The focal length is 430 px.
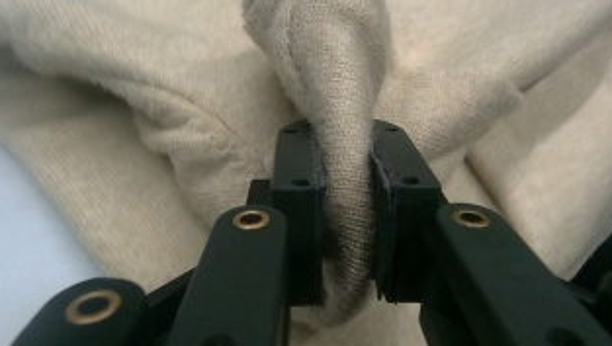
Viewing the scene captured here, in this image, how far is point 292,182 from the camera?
0.281ft

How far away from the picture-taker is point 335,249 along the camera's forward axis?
0.095 m

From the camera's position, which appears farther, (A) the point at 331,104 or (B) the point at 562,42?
(B) the point at 562,42

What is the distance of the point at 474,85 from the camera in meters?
0.138

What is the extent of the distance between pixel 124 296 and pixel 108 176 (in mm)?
70

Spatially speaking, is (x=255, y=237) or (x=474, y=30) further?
(x=474, y=30)

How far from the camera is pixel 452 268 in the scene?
0.229 ft

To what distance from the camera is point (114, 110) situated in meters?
0.140

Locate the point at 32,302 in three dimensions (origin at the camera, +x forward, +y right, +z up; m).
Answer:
(0.110, -0.071, -0.034)

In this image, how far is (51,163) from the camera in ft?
0.403

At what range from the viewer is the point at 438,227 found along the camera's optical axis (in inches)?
3.00

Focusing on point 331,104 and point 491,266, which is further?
point 331,104

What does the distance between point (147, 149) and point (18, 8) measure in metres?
0.048

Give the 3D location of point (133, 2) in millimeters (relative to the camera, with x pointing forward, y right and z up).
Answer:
(164, -65, 65)

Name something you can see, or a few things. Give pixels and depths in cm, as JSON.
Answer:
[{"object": "fabric", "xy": [345, 214], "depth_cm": 9.7}, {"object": "sweater", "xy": [331, 96], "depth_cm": 10.7}]

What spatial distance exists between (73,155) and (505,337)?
122 millimetres

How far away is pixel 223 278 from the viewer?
0.208ft

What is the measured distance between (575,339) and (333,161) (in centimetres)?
6.2
